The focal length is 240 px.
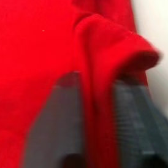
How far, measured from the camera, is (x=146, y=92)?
0.08 metres

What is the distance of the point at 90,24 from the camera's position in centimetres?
11.2

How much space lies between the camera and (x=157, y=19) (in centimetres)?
15.3

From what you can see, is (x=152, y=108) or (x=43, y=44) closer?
(x=152, y=108)

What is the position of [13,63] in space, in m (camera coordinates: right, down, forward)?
(-0.037, -0.011, 0.124)

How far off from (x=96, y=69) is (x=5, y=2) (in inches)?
3.91

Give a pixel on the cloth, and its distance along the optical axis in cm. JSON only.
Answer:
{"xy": [99, 96], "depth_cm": 8.6}

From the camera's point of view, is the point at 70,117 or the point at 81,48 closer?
the point at 70,117

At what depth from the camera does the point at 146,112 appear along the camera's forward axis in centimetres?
6.9

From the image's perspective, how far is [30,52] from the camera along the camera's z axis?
126 mm

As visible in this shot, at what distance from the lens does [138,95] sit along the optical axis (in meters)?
0.07

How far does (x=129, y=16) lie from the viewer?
139 millimetres

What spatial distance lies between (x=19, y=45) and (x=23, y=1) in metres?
0.04

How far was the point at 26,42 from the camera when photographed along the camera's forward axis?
13.2 cm

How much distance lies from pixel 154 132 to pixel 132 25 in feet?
0.28

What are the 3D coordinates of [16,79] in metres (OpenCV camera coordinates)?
(-0.032, -0.002, 0.115)

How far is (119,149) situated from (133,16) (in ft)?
0.31
